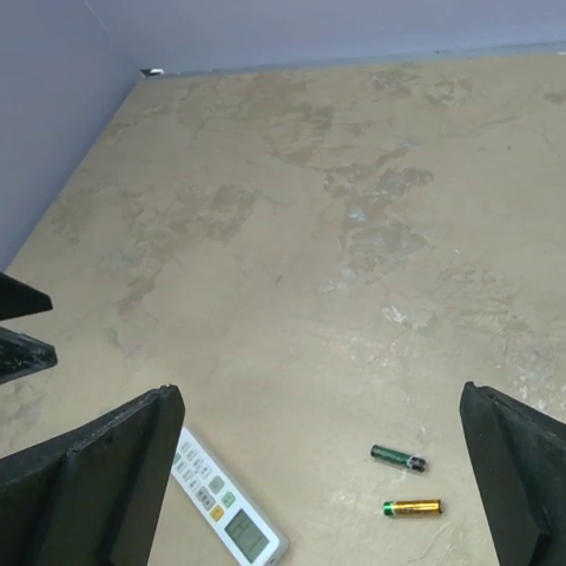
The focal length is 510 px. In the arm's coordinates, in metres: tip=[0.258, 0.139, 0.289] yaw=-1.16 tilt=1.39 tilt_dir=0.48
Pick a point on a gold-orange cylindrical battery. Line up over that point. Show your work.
Gold-orange cylindrical battery: pixel (427, 506)
Going straight down, the gripper lands at: (474, 518)
Gap right in the image: about -0.032 m
Gap up in the image: about 0.010 m
Image right, in the arm's axes = (cos(yaw), sin(yaw)) = (cos(-1.16), sin(-1.16)) = (0.399, -0.917)
Image up, in the arm's axes = (-sin(yaw), cos(yaw)) = (0.917, 0.399)
Move = gap right * image right + gap up * image up = -0.032 * (0.399, -0.917) + 0.010 * (0.917, 0.399) = (-0.004, 0.033) m
Goal = tip + move = (0.258, 0.139) + (-0.004, 0.033) = (0.254, 0.172) m
Distance to move = sqrt((-0.004)^2 + 0.033^2) = 0.033 m
Lined up to begin with (within 0.02 m)? 0.033 >= 0.02, so no
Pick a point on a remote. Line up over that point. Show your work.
Remote: pixel (254, 541)
Going straight down, the gripper lands at: (474, 518)
Gap right in the image: about -0.167 m
Gap up in the image: about -0.009 m
Image right, in the arm's axes = (cos(yaw), sin(yaw)) = (cos(-1.16), sin(-1.16)) = (0.399, -0.917)
Image up, in the arm's axes = (-sin(yaw), cos(yaw)) = (0.917, 0.399)
Move = gap right * image right + gap up * image up = -0.167 * (0.399, -0.917) + (-0.009) * (0.917, 0.399) = (-0.075, 0.150) m
Goal = tip + move = (0.258, 0.139) + (-0.075, 0.150) = (0.183, 0.289) m
Distance to move = sqrt((-0.075)^2 + 0.150^2) = 0.168 m
Lined up to begin with (within 0.02 m)? 0.168 >= 0.02, so no
